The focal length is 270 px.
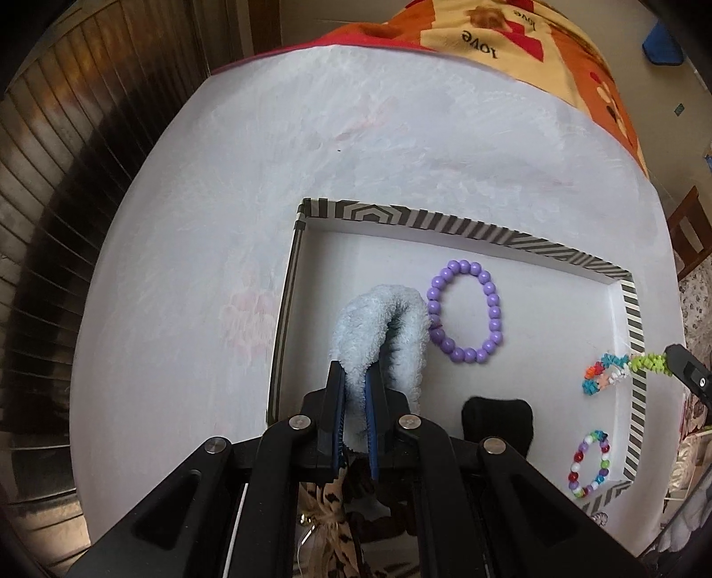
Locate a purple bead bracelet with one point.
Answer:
[465,311]

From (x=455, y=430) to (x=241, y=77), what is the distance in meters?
0.383

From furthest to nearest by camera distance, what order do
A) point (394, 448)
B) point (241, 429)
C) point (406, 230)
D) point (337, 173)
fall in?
point (337, 173), point (406, 230), point (241, 429), point (394, 448)

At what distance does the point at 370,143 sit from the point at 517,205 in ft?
0.487

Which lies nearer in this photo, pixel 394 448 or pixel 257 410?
pixel 394 448

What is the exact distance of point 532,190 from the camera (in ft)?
0.715

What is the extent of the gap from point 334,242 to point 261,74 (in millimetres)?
219

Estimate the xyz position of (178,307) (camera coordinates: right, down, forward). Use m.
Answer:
(-0.121, 0.006, 0.158)

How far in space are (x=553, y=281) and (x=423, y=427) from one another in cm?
20.1

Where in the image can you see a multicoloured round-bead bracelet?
(589, 465)

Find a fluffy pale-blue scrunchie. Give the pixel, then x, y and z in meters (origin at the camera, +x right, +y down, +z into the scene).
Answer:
(382, 327), at (0.012, 0.013, 0.118)

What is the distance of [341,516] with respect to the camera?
0.355 ft

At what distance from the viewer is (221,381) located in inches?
5.89

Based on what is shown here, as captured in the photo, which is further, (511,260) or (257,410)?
(511,260)

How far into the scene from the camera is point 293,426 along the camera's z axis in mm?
76

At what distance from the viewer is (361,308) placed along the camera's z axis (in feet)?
0.404

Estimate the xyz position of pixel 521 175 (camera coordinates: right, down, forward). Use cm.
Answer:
(16.4, -12.2, 21.5)

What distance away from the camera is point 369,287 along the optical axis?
0.174 m

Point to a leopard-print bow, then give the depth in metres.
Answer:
[329,525], 0.104 metres

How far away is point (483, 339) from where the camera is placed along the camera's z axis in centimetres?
17.2

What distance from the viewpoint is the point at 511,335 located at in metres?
0.176
